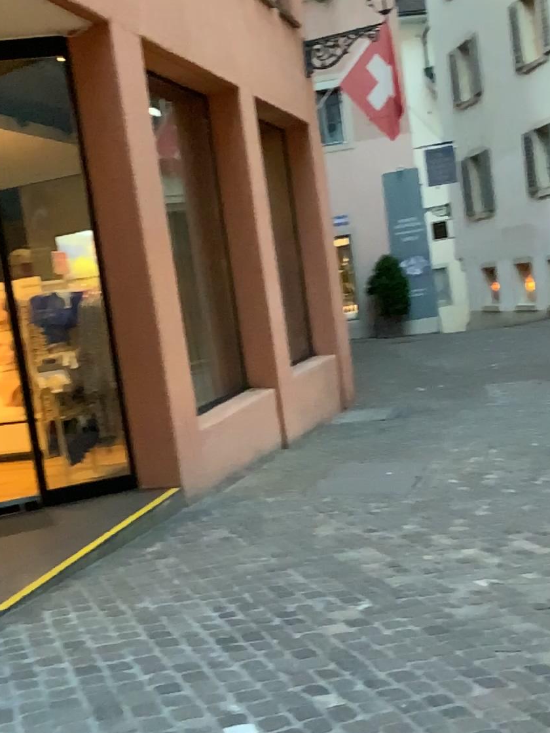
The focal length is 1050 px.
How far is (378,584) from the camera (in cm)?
439

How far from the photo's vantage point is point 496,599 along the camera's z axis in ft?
13.5

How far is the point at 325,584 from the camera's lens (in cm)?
443

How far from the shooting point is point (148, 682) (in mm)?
3309

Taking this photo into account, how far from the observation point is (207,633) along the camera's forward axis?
3798 mm

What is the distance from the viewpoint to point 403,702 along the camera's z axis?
10.0 feet

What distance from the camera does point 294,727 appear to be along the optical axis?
114 inches

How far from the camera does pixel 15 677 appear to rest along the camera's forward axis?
342cm
